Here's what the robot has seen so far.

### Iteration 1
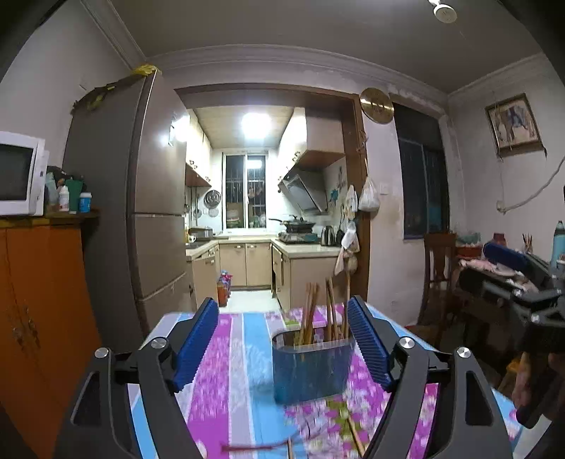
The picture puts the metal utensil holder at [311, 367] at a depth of 0.31m.
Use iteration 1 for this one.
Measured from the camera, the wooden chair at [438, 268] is 1.65m away.
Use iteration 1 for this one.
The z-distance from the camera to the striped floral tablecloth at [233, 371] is 0.42m.

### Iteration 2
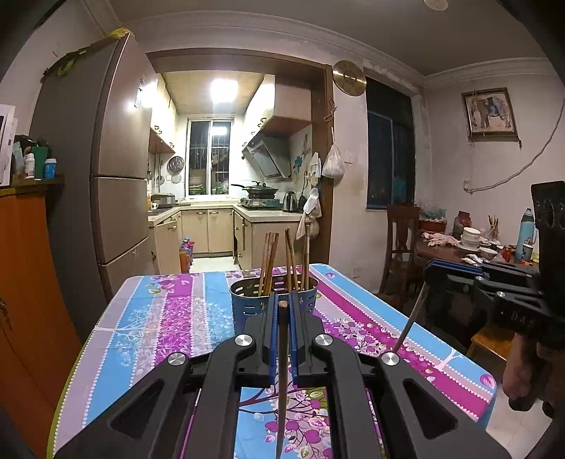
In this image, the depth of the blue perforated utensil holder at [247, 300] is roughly 0.31m.
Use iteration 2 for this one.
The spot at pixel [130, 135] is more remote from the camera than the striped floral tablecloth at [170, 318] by 0.33m.

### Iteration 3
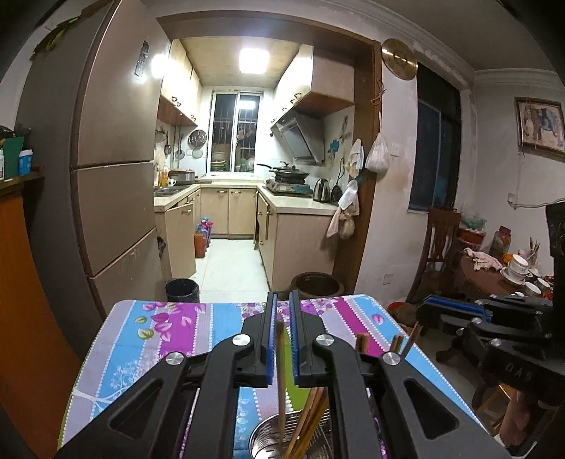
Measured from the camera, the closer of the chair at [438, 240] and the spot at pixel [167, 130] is the chair at [438, 240].
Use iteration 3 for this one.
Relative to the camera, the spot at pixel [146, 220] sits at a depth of 0.89m.
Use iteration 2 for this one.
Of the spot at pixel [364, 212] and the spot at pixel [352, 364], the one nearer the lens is the spot at pixel [352, 364].

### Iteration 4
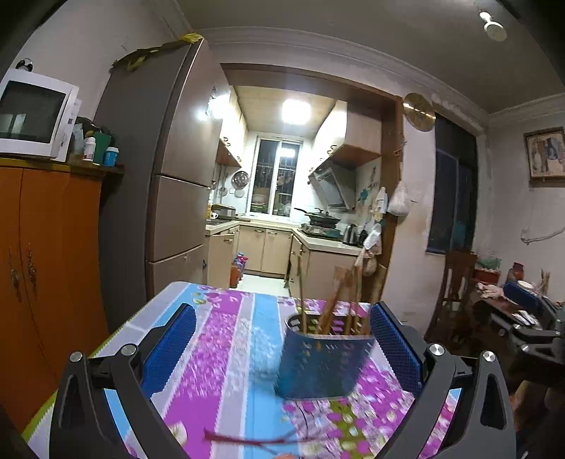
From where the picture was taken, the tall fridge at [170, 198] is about 0.81m away.
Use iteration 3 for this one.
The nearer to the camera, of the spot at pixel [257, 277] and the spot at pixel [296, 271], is the spot at pixel [296, 271].

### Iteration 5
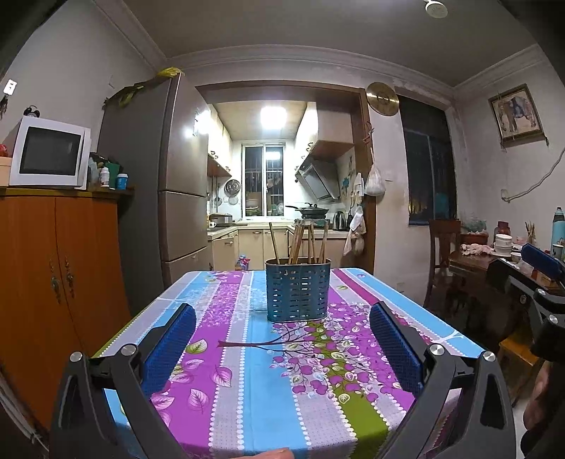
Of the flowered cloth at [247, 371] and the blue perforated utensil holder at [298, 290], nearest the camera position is the flowered cloth.
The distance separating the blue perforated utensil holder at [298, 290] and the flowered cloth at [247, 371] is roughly 0.22m.
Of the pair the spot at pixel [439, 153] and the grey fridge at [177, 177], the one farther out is the spot at pixel [439, 153].
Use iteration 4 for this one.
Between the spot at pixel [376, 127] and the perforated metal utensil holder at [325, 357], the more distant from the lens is the spot at pixel [376, 127].
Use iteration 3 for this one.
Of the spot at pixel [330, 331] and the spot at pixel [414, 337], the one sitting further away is the spot at pixel [330, 331].
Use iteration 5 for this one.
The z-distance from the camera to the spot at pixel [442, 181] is 1.79m.
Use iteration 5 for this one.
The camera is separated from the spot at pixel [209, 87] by 1.46m.
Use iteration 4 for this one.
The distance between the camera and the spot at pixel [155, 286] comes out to 0.77m.
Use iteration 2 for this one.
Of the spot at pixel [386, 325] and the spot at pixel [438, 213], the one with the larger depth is the spot at pixel [438, 213].
